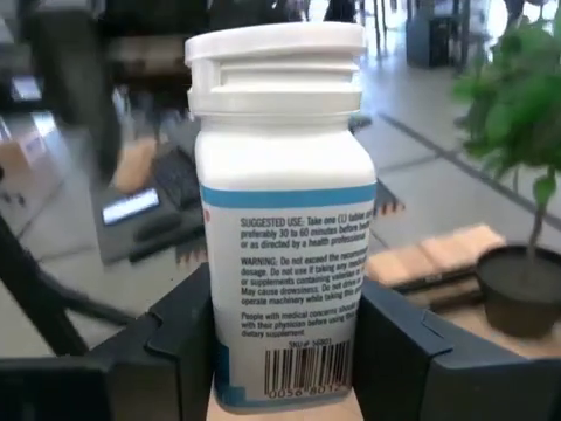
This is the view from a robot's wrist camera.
Please compute the straight-line distance between the surface at (513,285) and the surface at (379,387). I need it in cm. Answer in JSON.
Answer: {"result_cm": 55.2}
Can you tell how far the surface at (410,56) is from the camera, in cm? Answer in JSON.
Answer: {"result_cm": 502.3}
Tell me if the surface at (415,83) is farther away than the surface at (157,333). Answer in JSON.
Answer: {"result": true}
Estimate depth: the surface at (150,167). I need it in cm. Answer in JSON.
Answer: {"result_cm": 116.5}
Which is closer to where the photo was taken from, the surface at (379,387) or the surface at (497,337)? Answer in JSON.
Answer: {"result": "surface at (379,387)"}
How far apart are the surface at (410,56) and the surface at (157,333) in real space, point to point, in cm? Answer in JSON.
Answer: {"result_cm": 560.1}
What is the distance between the camera and the surface at (513,285), in cm? Answer in JSON.
Answer: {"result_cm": 54.2}
